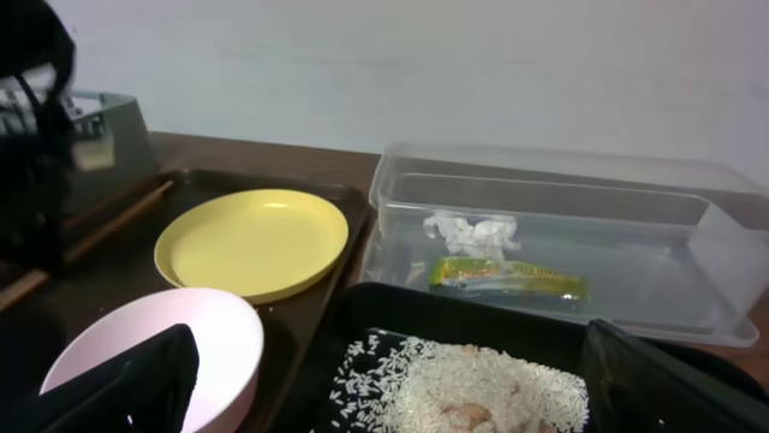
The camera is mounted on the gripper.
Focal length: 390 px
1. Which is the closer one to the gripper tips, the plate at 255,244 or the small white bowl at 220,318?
the small white bowl
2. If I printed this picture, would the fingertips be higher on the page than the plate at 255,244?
no
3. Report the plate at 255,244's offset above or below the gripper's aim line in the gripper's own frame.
down: 4.9 inches
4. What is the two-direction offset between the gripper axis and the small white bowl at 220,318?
left: 4.4 inches and down: 4.2 inches
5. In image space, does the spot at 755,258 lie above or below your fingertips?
above
